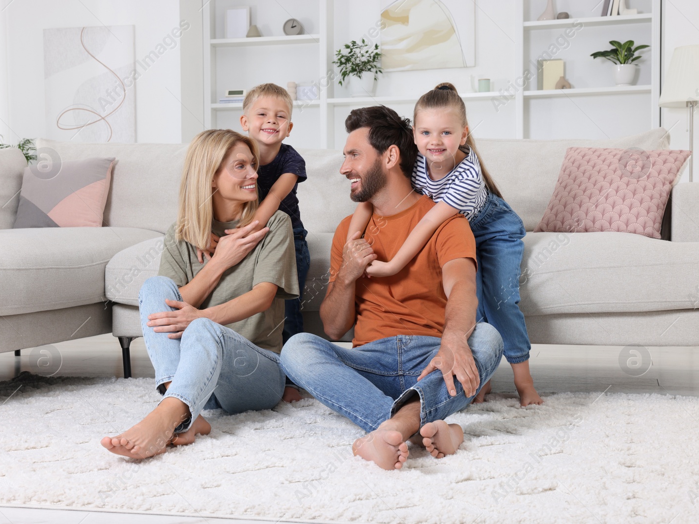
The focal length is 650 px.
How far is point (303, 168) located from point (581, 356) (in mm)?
1478

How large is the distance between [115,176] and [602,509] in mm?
2217

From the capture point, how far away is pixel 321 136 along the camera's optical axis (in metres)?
4.52

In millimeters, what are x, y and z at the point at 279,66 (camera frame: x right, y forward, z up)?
(-513, 4755, 1428)

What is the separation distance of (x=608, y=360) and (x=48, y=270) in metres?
2.04

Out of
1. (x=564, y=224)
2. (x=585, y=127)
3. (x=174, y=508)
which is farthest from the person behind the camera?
(x=585, y=127)

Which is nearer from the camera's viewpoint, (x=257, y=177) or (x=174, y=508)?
(x=174, y=508)

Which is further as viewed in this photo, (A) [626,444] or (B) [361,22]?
(B) [361,22]

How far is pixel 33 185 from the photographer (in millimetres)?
2514

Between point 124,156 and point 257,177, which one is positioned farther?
point 124,156

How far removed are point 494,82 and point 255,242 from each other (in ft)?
10.8

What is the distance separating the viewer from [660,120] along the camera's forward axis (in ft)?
13.2

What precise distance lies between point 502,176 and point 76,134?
3.25 meters

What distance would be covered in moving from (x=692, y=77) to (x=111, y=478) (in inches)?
143

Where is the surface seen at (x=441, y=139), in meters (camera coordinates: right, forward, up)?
(0.22, 1.57, 0.29)

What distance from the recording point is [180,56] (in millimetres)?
4328

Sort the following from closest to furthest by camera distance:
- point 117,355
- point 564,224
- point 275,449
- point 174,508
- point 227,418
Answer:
point 174,508
point 275,449
point 227,418
point 564,224
point 117,355

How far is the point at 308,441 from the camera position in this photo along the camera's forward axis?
1339 millimetres

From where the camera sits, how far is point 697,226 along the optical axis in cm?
206

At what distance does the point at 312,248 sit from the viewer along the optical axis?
6.26ft

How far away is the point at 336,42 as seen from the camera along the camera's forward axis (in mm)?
4605

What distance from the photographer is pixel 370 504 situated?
3.31ft

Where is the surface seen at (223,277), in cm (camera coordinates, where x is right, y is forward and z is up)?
(-30, 156, -4)
